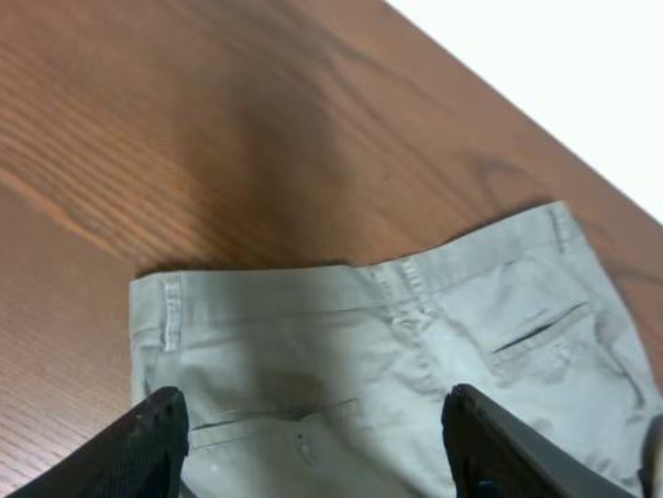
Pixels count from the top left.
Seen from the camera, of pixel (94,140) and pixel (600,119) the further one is pixel (600,119).
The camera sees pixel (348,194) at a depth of 38.9 cm.
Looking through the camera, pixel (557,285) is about 45.9 cm away.
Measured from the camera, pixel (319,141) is 39.0 cm away.
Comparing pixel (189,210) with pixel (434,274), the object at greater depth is pixel (434,274).
